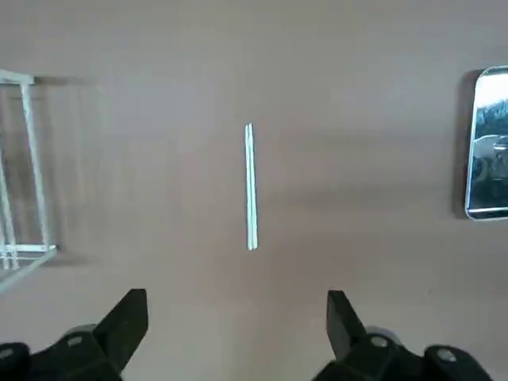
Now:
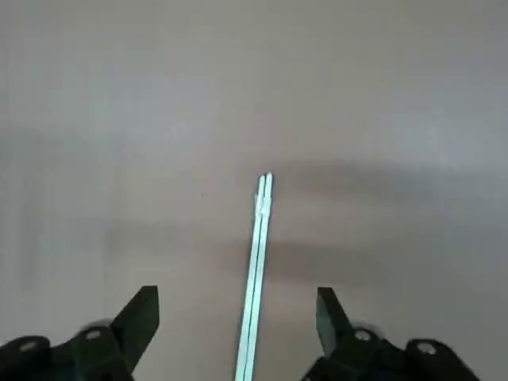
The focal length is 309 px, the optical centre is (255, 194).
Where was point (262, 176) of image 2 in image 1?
[246, 125]
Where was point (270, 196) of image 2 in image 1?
[253, 136]
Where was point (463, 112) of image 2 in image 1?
[346, 77]
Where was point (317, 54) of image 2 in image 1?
[266, 57]
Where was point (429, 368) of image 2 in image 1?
on the gripper
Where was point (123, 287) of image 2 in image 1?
[182, 197]
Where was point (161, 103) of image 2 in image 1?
[189, 95]
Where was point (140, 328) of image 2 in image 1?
on the gripper
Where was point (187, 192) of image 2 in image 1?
[209, 140]
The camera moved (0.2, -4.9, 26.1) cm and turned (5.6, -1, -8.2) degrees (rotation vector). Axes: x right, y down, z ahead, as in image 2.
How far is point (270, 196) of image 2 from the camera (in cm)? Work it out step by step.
Match in image 1: (253, 136)
Lens distortion: small
With the camera's turn undone = (253, 136) rotated by (-5.6, 1, 8.2) degrees = (264, 167)
Parallax in y = 167 - 196 = -29 px
Pixels from centre = 167 - 194 = -27 px
Depth = (focal length * move down - pixels from centre * move ahead) / parallax = (309 * (-4.9) - (-27) * 26.1) / (-29) = (-1514.1 - (-704.7)) / (-29) = -809.4 / (-29) = 27.9 cm
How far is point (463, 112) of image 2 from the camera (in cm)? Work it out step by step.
Match in image 1: (346, 77)
Lens distortion: small
With the camera's turn undone = (346, 77) rotated by (-5.6, 1, 8.2) degrees = (362, 124)
Parallax in x = 362 - 463 = -101 px
Pixels from centre = 362 - 255 = 107 px
Depth = (focal length * move right - pixels from centre * move ahead) / parallax = (309 * 0.2 - 107 * 26.1) / (-101) = (61.8 - 2792.7) / (-101) = -2730.9 / (-101) = 27.0 cm
